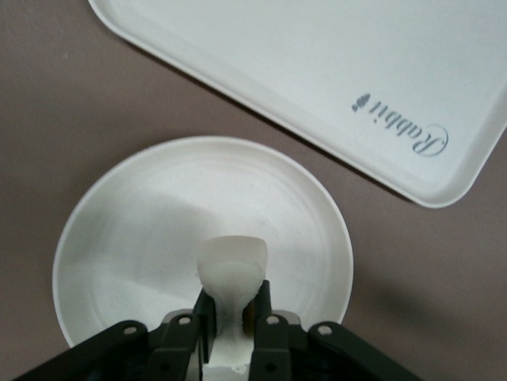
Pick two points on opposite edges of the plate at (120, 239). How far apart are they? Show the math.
Actual span ~ 18.6 cm
Edges: (57, 247), (344, 225)
Span in the image = sqrt((344 - 57)**2 + (247 - 225)**2) = 288 px
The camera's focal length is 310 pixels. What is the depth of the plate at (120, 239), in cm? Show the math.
Distance = focal length * actual span / span in the image = 310 * 18.6 / 288 = 20.0 cm
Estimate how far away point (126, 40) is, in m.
0.189
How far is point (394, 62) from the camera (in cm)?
22.0
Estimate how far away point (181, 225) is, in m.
0.210
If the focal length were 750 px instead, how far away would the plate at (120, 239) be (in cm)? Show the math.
Distance = focal length * actual span / span in the image = 750 * 18.6 / 288 = 48.4 cm
